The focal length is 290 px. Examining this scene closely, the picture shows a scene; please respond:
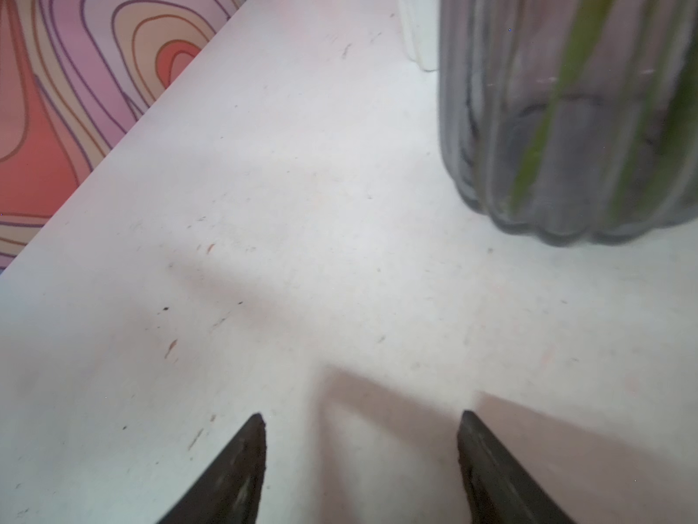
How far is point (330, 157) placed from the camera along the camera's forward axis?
198 mm

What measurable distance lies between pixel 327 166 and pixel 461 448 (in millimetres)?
162

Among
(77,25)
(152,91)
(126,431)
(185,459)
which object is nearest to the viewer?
(185,459)

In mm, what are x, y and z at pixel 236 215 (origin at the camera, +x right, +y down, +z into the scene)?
(-80, -31, 209)

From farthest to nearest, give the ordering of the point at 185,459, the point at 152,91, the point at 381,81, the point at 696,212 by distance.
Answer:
the point at 152,91 → the point at 381,81 → the point at 185,459 → the point at 696,212

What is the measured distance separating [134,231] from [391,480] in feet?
0.90

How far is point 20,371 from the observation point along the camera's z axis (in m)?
0.23

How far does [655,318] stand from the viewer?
0.09 metres

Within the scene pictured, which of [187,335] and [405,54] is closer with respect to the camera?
[187,335]

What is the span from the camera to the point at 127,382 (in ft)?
0.57

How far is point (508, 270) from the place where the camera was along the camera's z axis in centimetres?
11.6

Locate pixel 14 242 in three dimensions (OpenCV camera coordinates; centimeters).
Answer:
(-43.0, -2.5, 38.7)

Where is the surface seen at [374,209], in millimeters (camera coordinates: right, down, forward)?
(14, -27, 160)

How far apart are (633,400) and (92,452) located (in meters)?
0.24

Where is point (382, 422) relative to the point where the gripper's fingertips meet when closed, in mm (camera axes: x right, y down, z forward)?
(11, 6, 15)

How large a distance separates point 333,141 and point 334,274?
0.331 feet

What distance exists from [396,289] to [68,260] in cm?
32.8

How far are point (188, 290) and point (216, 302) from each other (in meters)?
0.03

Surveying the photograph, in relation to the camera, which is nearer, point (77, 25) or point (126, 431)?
point (126, 431)

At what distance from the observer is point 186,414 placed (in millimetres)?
147

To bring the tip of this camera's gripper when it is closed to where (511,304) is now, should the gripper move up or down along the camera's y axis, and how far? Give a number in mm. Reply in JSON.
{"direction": "up", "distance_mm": 35}

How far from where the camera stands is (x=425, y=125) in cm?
17.5

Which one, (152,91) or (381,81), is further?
(152,91)

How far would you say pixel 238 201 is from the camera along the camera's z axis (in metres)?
0.22

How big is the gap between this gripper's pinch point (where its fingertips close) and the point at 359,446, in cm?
2.1

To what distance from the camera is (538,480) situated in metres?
0.09

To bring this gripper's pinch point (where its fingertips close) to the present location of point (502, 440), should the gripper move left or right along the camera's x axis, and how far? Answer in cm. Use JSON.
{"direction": "right", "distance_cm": 4.8}
